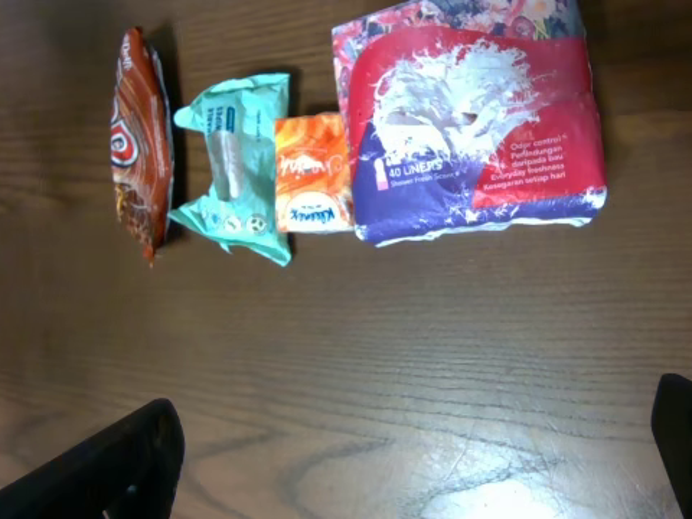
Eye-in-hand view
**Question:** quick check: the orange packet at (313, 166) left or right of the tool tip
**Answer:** left

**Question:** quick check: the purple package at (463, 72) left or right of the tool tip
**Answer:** right

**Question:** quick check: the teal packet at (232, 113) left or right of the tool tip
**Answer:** left

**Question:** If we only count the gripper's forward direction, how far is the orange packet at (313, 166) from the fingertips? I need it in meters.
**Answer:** 0.210 metres

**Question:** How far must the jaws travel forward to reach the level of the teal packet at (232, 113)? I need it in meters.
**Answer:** 0.237 metres

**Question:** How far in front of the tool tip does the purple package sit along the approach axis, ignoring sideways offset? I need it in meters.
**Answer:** 0.174 metres

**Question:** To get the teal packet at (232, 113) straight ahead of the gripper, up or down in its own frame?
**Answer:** up

